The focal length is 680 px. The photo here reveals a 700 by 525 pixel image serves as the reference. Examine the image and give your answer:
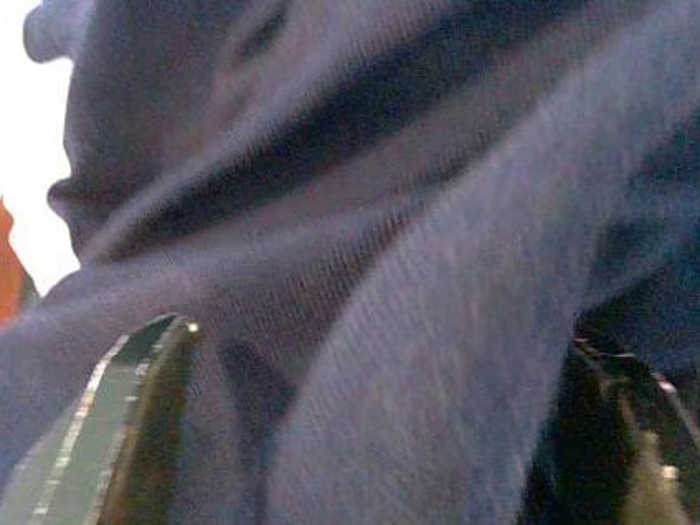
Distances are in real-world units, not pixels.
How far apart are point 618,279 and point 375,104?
0.142 ft

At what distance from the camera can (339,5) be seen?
0.346 ft

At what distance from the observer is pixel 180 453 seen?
10.7cm

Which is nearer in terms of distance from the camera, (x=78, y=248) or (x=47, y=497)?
(x=47, y=497)

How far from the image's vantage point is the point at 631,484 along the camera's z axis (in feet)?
0.24

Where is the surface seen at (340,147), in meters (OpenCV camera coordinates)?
(-0.002, -0.019, 0.108)

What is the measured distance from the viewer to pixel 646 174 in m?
0.08

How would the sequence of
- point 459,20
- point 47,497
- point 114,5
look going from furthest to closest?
1. point 114,5
2. point 459,20
3. point 47,497

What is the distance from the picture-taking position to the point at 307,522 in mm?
77

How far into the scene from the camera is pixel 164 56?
13.8cm

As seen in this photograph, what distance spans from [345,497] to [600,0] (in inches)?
2.71

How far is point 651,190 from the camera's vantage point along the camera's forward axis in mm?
78

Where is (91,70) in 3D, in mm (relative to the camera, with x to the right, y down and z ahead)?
(-55, -41, 137)

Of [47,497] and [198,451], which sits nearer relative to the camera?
[47,497]

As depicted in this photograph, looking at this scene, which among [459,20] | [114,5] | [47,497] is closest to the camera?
[47,497]

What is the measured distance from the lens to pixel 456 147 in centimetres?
9.6

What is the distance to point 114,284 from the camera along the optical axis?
0.13 m

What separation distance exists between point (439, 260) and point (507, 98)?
34 mm

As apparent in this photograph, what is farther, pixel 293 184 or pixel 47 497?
pixel 293 184

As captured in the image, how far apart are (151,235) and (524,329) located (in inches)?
3.46

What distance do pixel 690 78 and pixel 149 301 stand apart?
0.294 ft

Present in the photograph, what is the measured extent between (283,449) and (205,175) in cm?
5.9

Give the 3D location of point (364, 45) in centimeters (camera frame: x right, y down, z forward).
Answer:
(0.2, -3.2, 9.7)
